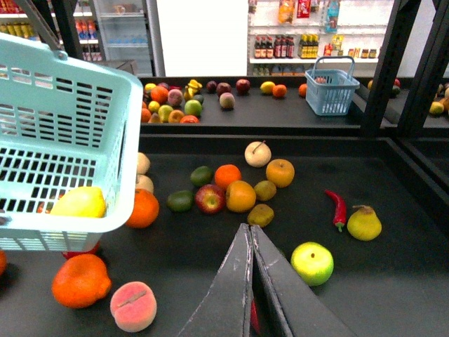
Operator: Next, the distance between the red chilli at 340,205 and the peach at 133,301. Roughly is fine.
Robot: 22 inches.
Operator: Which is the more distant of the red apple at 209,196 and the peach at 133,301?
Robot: The red apple.
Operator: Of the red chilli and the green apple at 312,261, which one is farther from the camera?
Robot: The red chilli.
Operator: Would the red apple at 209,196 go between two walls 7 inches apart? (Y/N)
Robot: Y.
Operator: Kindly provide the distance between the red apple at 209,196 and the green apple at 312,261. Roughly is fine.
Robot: 12 inches.
